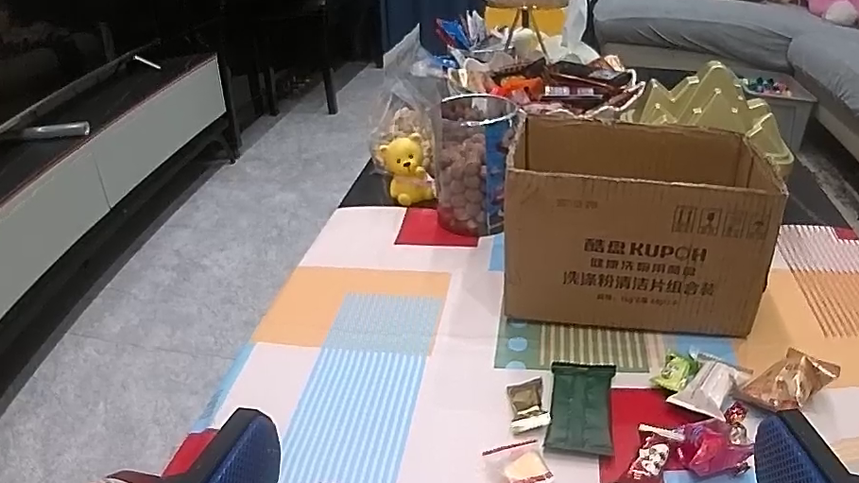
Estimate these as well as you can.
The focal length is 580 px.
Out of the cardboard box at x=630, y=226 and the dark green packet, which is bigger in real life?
The cardboard box.
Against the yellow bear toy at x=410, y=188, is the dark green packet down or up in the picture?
Down.
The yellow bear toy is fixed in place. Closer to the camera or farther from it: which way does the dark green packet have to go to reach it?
Farther.
